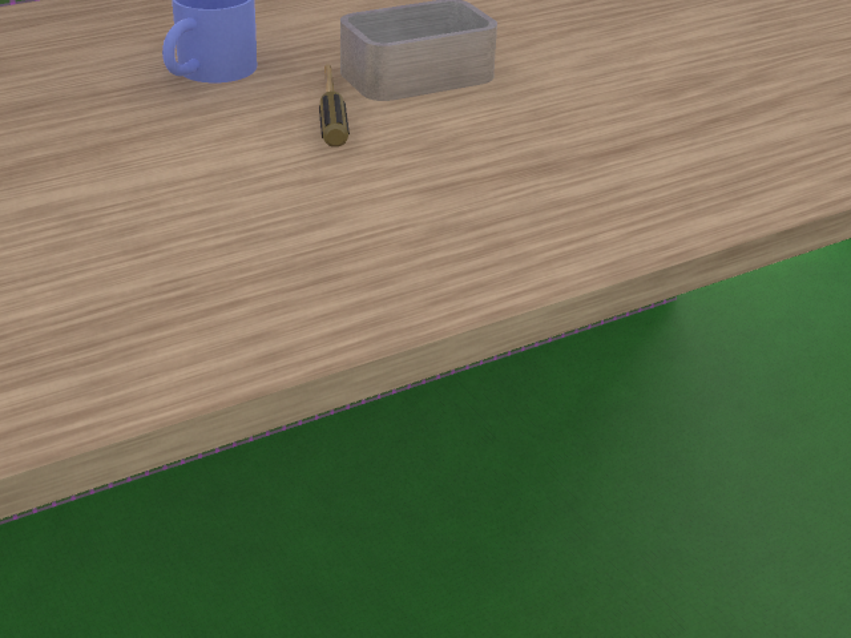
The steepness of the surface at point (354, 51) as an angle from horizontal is 90 deg.
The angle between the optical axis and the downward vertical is 56 deg.
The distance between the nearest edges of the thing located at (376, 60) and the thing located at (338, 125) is 1.0 cm.
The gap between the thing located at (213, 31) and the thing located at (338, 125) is 6.4 cm.
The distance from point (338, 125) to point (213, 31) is 16.8 cm.
